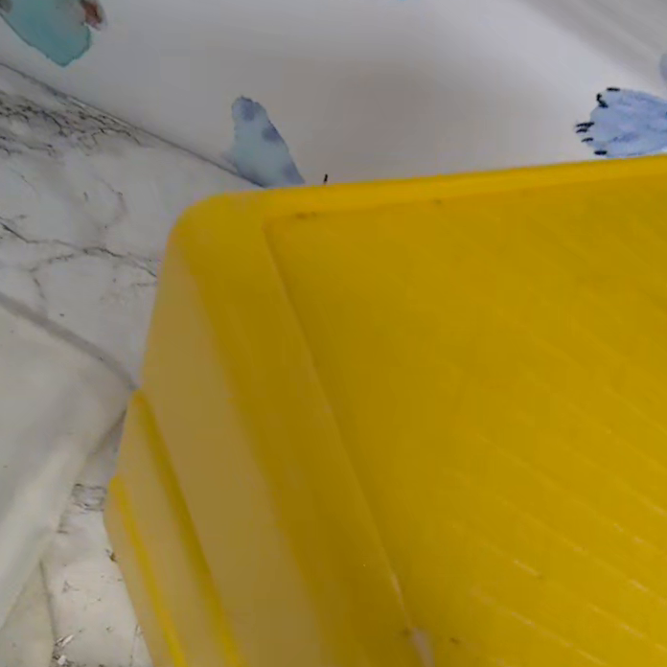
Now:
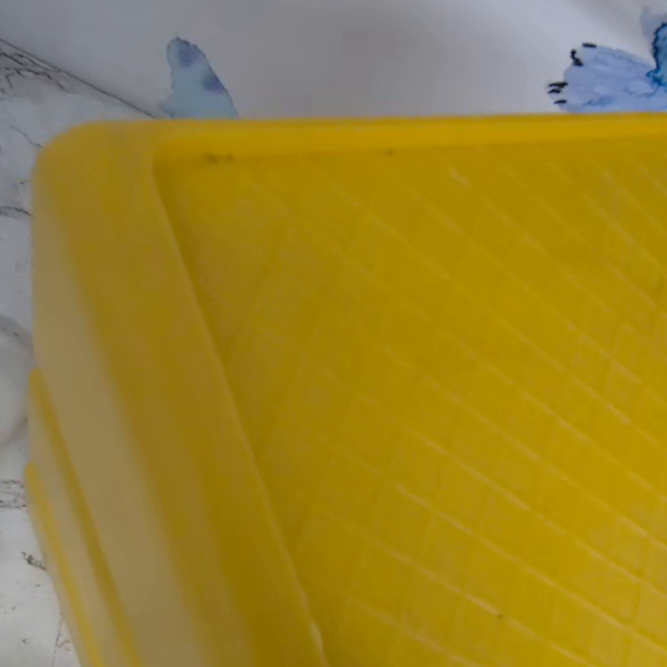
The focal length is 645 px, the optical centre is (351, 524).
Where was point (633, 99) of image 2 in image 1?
[656, 134]
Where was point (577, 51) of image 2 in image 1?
[602, 94]
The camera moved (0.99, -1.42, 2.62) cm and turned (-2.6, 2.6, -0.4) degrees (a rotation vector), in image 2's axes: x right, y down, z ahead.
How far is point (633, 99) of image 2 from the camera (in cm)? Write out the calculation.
In image 1: (656, 134)
Lens distortion: small, but non-square pixels can throw off triangulation
Estimated depth ≈ 30.5 cm
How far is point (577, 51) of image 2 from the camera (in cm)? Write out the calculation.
In image 1: (602, 94)
Lens distortion: small, but non-square pixels can throw off triangulation
Estimated depth ≈ 28.7 cm
